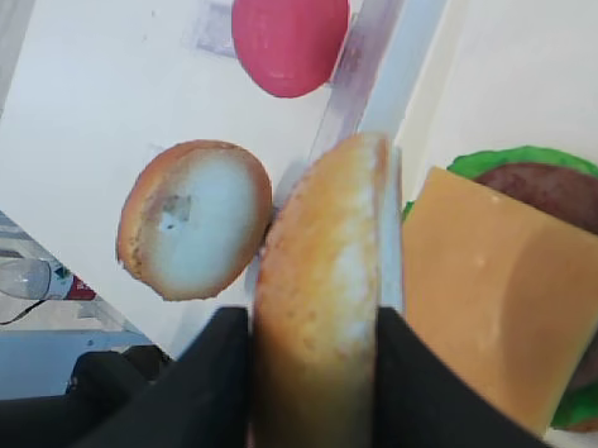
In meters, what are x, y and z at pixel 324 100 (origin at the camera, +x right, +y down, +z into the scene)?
(0.016, -0.076, 0.382)

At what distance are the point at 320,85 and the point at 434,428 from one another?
30.8 cm

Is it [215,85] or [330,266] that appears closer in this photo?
[330,266]

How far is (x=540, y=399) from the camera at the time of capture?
0.22 m

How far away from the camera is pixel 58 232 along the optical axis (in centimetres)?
56.5

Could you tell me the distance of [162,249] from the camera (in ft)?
1.09

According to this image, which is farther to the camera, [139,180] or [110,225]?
[110,225]

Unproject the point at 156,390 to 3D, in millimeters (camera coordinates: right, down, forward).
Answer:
(-20, 23, 86)

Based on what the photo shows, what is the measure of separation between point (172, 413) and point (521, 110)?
26.5 cm

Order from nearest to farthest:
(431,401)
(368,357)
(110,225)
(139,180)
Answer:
(431,401) < (368,357) < (139,180) < (110,225)

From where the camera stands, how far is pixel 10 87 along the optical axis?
65.4cm

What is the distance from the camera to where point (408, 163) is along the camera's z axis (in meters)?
0.34

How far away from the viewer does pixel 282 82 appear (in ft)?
1.12

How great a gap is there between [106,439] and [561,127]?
26.6 cm

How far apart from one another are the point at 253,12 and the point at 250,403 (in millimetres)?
245

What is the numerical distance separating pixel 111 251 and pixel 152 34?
18.0 cm

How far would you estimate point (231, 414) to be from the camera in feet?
0.32

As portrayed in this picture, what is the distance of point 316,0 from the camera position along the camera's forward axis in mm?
337

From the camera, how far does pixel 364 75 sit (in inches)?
13.64

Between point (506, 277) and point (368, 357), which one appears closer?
point (368, 357)

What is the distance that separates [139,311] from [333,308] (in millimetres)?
398

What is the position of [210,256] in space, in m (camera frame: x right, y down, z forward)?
(-0.051, 0.019, 0.357)

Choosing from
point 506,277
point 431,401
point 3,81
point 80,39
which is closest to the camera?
point 431,401
